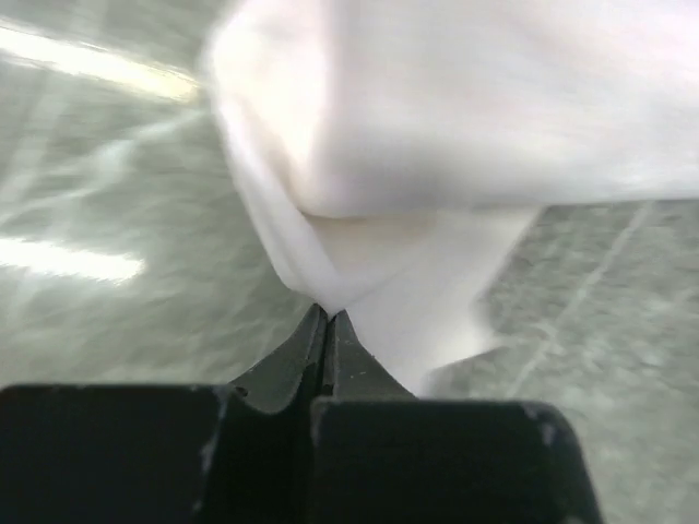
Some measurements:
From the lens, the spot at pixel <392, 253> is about 9 in away.
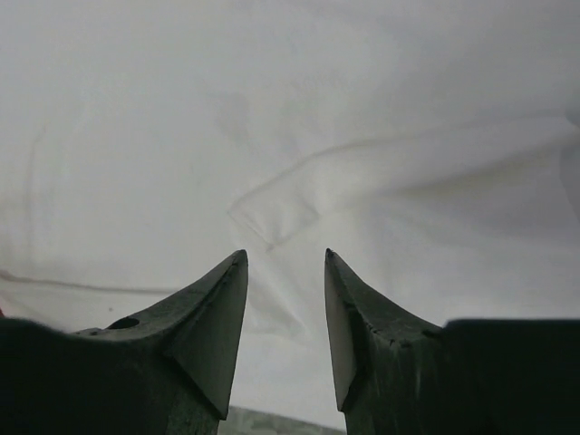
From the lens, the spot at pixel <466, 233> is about 8 in away.
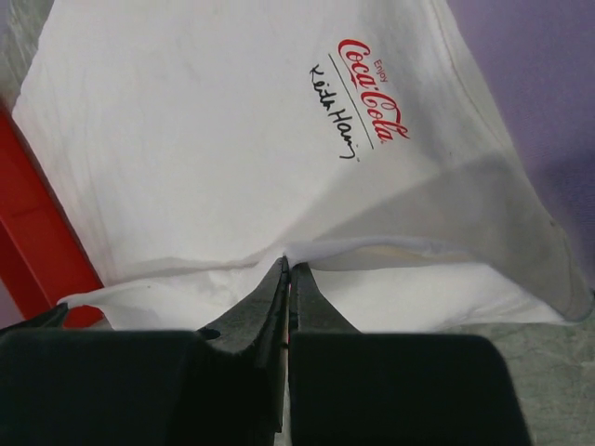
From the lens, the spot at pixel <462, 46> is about 7 in away.
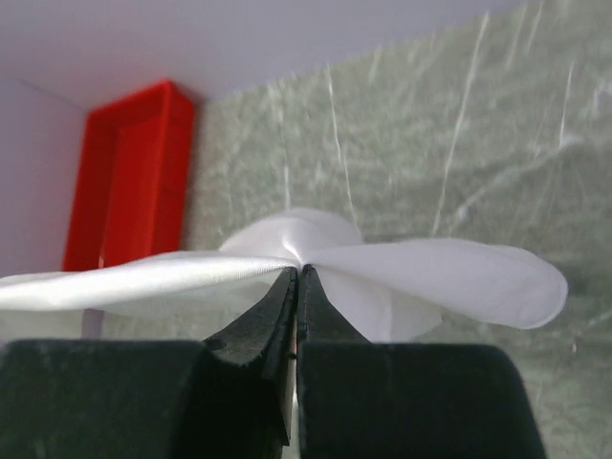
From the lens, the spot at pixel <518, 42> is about 18 in away.
